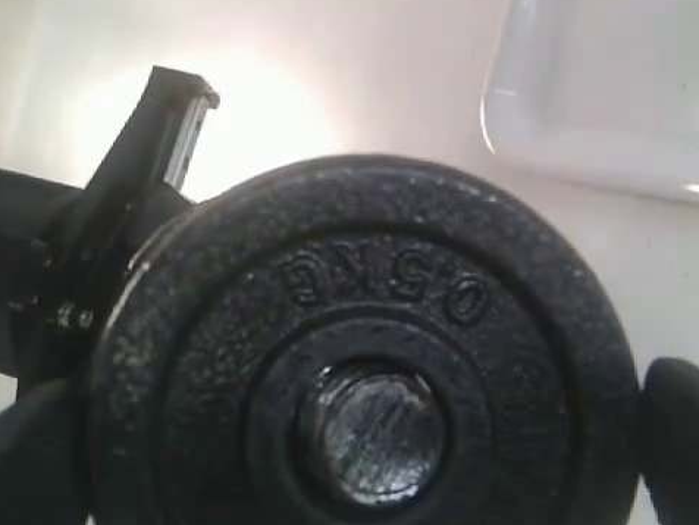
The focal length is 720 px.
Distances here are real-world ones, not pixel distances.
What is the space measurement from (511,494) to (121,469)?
0.049 m

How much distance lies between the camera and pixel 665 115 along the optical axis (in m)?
0.218

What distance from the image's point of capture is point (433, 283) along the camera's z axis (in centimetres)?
9.2

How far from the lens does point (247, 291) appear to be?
0.296 feet

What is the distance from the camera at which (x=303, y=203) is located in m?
0.091

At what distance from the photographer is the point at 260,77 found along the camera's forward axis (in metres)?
0.426

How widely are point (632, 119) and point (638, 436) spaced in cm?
15.5

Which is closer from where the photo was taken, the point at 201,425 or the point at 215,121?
the point at 201,425

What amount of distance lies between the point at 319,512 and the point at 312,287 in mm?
27

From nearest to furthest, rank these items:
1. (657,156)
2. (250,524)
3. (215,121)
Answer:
1. (250,524)
2. (657,156)
3. (215,121)

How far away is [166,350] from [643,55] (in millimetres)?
196

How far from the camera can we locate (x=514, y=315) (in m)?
0.094

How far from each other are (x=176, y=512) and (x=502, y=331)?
4.7cm

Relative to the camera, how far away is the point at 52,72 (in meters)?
0.724

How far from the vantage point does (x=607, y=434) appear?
3.74 inches

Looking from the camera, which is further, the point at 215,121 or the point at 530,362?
the point at 215,121

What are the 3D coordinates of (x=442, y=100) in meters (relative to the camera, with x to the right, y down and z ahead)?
(0.038, -0.067, 0.298)

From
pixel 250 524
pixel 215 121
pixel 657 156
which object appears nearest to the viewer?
pixel 250 524

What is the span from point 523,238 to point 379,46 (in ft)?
0.878

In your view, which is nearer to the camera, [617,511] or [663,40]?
[617,511]

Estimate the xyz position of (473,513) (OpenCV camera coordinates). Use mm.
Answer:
(16, 32, 92)

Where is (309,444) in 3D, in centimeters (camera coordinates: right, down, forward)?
(-0.5, 2.2, 8.9)

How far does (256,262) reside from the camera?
3.56 inches
